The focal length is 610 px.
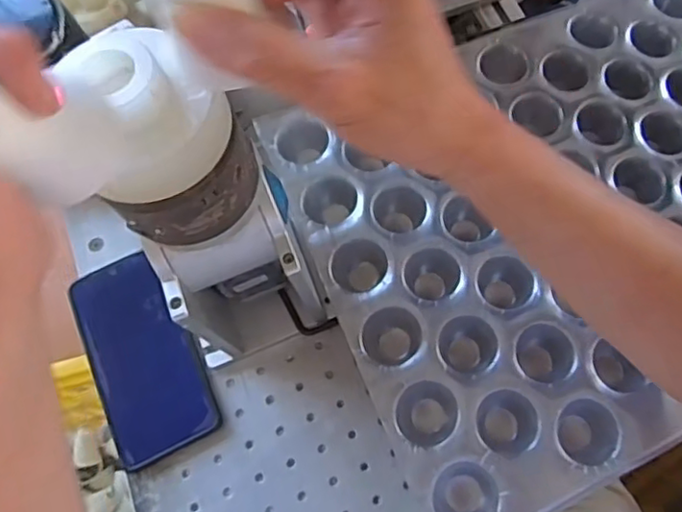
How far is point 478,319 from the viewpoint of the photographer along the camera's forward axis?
1.513 feet

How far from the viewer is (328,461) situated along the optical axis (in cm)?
48.7

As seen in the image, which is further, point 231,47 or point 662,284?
point 662,284

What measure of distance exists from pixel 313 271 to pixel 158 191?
20.0 cm

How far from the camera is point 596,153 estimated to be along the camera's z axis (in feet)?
1.610

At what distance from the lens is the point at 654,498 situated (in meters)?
0.868

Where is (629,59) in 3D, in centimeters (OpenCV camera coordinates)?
(26.8, -18.3, 52.3)

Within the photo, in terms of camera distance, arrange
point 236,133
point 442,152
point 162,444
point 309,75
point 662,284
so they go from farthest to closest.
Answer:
point 162,444 → point 236,133 → point 662,284 → point 442,152 → point 309,75

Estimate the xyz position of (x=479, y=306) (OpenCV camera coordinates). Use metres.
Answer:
(0.108, 0.039, 0.463)

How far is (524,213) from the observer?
0.875ft

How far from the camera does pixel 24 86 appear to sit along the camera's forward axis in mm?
210

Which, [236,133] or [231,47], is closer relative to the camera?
[231,47]

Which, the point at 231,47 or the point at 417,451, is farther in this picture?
the point at 417,451

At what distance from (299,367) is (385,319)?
9.0cm

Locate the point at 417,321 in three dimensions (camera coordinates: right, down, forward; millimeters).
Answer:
(59, 48, 461)

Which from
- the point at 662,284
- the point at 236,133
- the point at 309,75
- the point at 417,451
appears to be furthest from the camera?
the point at 417,451

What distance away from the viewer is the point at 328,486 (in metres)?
0.482

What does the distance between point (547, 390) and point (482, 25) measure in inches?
13.38

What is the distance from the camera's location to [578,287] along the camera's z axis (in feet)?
0.995

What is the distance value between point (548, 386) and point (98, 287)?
1.205 feet

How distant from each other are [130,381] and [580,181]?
39.4cm

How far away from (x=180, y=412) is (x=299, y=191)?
0.641ft

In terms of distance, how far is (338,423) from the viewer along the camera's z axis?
0.495m
